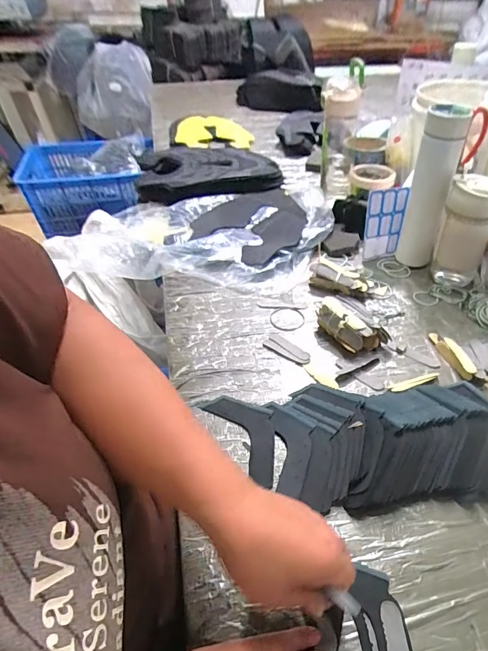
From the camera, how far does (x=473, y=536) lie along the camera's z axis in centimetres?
30.8

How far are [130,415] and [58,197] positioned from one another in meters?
1.622

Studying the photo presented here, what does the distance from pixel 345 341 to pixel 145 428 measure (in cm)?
35.9

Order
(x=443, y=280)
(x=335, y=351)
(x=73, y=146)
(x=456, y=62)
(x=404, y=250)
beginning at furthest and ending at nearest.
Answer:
1. (x=73, y=146)
2. (x=456, y=62)
3. (x=404, y=250)
4. (x=443, y=280)
5. (x=335, y=351)

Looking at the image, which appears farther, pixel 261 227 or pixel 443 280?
pixel 261 227

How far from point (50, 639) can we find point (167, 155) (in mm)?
1003

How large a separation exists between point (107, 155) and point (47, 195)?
0.313 metres

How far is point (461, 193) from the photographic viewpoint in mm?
605

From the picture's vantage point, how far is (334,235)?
0.789 m

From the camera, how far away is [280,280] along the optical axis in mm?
714

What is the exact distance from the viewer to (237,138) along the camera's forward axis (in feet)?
4.365

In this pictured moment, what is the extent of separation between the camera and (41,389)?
0.891 feet

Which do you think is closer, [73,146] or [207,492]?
[207,492]

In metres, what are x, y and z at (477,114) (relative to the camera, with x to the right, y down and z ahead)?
(0.408, -0.339, 0.718)

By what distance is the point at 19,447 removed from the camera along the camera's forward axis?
217 mm

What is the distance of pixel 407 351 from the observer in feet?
1.786

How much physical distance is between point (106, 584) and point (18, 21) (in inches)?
106.84

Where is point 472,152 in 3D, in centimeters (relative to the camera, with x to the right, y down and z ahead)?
(43.4, -30.1, 76.5)

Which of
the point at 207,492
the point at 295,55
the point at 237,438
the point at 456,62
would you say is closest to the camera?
the point at 207,492

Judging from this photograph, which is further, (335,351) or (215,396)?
(335,351)

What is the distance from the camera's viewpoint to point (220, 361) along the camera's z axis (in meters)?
0.562

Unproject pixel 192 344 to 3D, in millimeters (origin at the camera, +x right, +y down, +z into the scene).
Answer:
(-67, 42, 595)

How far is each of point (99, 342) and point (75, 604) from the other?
179 mm
